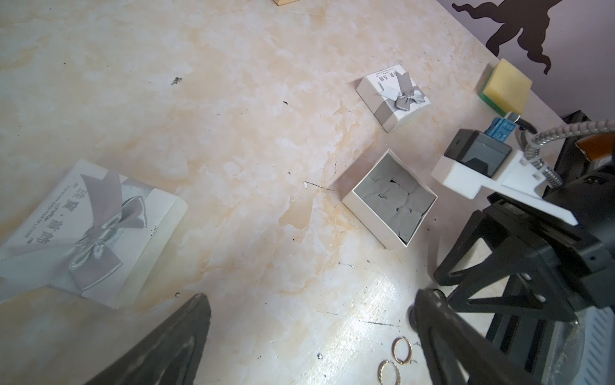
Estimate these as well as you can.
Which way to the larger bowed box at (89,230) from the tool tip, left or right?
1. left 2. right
1.
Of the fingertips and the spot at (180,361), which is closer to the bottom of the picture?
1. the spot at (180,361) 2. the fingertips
1.
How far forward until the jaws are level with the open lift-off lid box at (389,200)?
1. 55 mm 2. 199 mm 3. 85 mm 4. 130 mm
4.
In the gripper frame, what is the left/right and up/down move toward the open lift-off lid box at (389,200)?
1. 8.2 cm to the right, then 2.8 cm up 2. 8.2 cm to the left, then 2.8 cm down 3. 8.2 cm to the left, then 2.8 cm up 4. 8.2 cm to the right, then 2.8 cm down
4.
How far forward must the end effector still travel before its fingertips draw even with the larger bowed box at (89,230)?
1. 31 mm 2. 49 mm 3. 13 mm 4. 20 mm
2.
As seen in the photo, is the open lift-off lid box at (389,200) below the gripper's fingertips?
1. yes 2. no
2.
